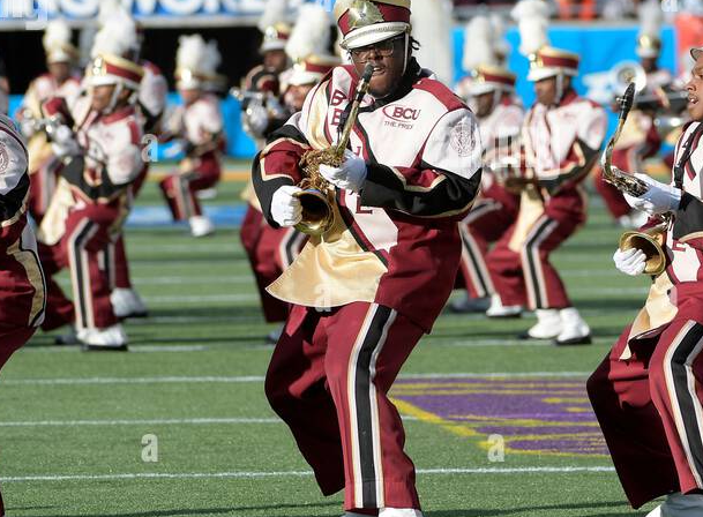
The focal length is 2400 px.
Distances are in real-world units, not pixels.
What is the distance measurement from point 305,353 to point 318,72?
6.18 metres

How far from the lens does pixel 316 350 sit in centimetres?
771

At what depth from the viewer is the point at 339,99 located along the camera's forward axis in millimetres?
7616

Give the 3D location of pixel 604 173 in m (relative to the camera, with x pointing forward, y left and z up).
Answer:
(7.33, -0.78, 0.26)

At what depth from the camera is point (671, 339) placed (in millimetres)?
7453

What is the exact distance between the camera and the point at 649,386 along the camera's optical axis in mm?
7679

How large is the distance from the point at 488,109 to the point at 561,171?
179 centimetres

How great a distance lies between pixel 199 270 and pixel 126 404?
7.46m

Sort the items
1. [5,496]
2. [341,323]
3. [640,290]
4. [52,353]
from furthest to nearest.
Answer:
[640,290] → [52,353] → [5,496] → [341,323]

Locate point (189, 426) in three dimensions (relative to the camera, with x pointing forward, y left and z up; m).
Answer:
(10.73, 0.72, -0.74)

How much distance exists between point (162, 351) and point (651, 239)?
6625 mm

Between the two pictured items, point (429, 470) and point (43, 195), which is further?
point (43, 195)

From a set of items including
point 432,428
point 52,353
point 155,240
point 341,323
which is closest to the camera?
point 341,323

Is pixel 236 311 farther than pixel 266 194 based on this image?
Yes

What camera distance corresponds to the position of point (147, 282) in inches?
715

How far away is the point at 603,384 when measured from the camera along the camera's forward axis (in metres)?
7.82

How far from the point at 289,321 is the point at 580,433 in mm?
2854

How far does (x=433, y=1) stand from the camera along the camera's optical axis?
28820 millimetres

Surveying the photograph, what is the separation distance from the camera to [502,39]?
648 inches

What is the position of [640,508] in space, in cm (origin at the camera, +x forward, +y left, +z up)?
(820, -99, -86)

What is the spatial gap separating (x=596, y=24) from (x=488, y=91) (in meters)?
13.2

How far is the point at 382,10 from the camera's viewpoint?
7660 millimetres

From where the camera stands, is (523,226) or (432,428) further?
(523,226)
